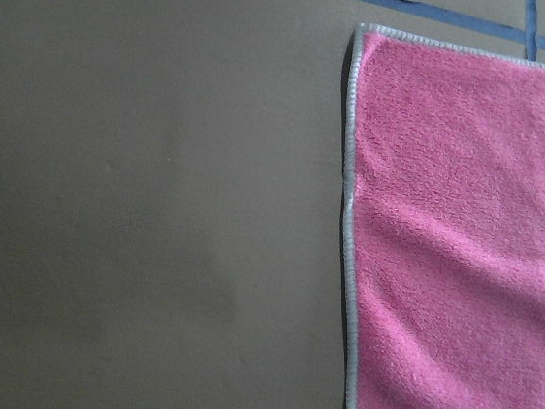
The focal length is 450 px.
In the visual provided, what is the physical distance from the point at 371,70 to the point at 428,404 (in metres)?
0.200

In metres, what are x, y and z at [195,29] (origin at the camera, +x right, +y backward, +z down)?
(-0.044, -0.258, -0.100)

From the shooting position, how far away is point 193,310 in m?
0.236

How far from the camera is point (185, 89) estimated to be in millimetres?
251

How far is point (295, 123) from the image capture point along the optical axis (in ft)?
0.867

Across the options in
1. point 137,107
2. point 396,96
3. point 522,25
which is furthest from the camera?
point 522,25

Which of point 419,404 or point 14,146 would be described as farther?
point 419,404

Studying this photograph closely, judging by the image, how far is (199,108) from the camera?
0.252 m

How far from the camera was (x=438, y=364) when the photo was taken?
0.854 feet

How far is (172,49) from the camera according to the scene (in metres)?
0.253

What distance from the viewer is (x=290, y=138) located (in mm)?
262

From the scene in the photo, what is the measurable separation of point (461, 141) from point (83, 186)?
0.226 metres

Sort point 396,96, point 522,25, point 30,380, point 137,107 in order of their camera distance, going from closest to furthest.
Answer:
point 30,380 < point 137,107 < point 396,96 < point 522,25

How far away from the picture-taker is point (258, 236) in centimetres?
25.0

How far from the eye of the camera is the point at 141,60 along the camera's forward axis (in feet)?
0.813

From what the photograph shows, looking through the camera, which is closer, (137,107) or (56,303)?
(56,303)

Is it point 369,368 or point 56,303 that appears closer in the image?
point 56,303

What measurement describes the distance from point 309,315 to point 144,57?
0.555ft

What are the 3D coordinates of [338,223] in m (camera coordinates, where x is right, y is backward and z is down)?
(0.039, -0.263, 0.011)

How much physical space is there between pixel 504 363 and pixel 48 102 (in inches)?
11.72

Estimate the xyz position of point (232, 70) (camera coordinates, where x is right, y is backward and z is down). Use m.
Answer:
(-0.023, -0.259, -0.077)

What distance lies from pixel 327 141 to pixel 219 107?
66 millimetres

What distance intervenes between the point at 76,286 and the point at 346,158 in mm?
163
